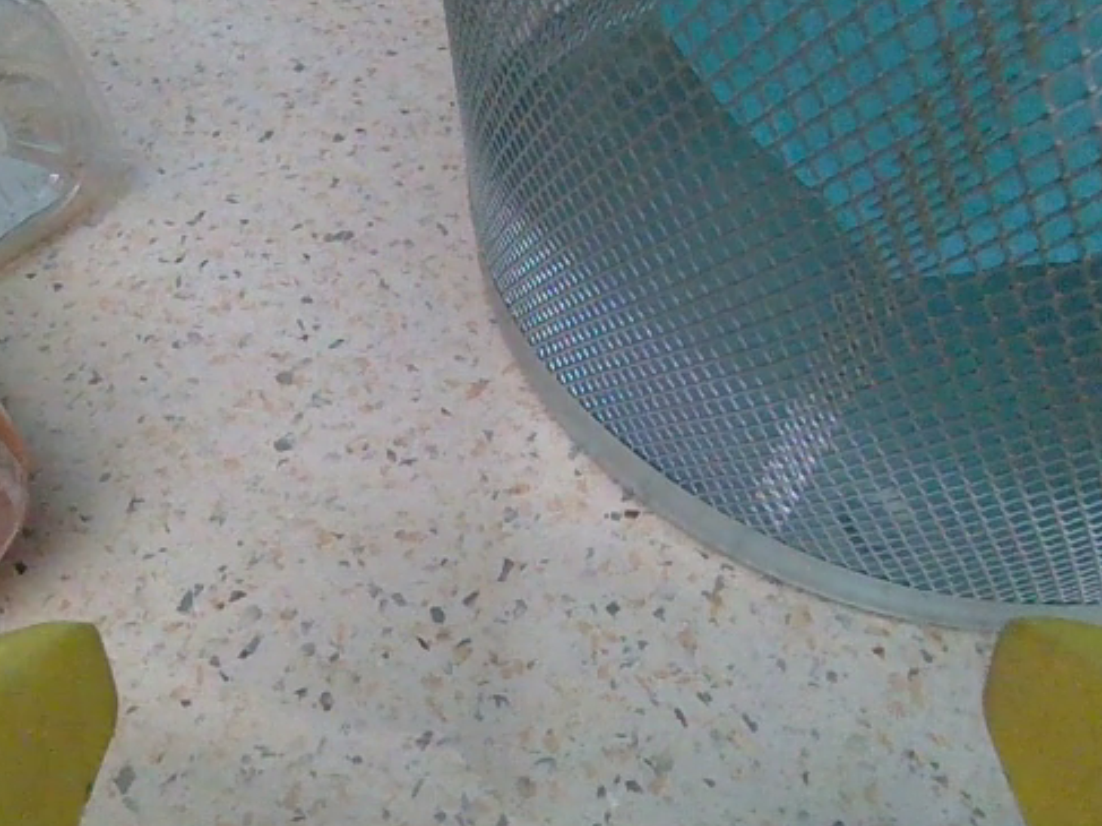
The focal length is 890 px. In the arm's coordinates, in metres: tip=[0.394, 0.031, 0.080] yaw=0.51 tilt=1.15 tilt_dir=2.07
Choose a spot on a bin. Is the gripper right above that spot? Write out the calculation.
Bin: at (870, 195)
Where the gripper would land: (533, 810)
Gap right in the image ≈ 0.036 m
Gap up in the image ≈ 0.043 m
Image right, in the arm's axes = (cos(yaw), sin(yaw)) = (cos(0.51), sin(0.51)) = (0.873, 0.488)
Image up, in the arm's axes = (-sin(yaw), cos(yaw)) = (-0.488, 0.873)
Move = gap right × image right + gap up × image up = 0.036 × (0.873, 0.488) + 0.043 × (-0.488, 0.873) = (0.010, 0.055) m
Target = tip + move = (0.394, 0.031) + (0.010, 0.055) = (0.404, 0.086) m
Distance to move = √(0.010² + 0.055²) = 0.056 m
Lined up (within 0.02 m)? 0.056 ≥ 0.02, so no
